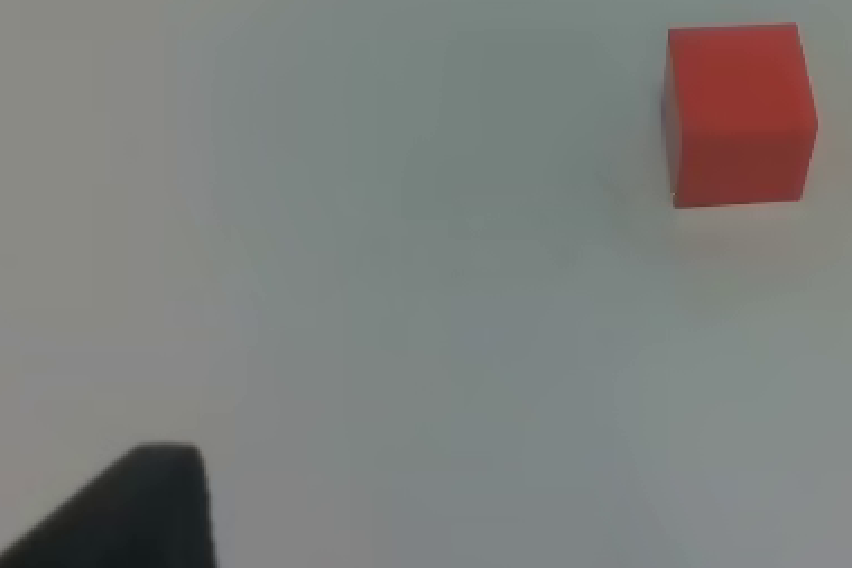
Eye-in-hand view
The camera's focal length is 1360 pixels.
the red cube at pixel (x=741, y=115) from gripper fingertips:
255 mm
